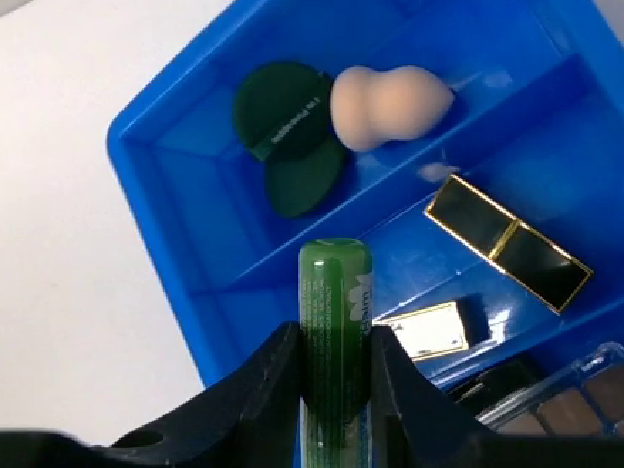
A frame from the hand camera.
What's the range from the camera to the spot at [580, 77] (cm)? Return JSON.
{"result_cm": 21.1}
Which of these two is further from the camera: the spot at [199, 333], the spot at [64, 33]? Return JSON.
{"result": "spot at [64, 33]"}
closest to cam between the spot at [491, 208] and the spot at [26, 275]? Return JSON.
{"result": "spot at [491, 208]"}
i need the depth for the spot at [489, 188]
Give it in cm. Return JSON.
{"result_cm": 25.6}
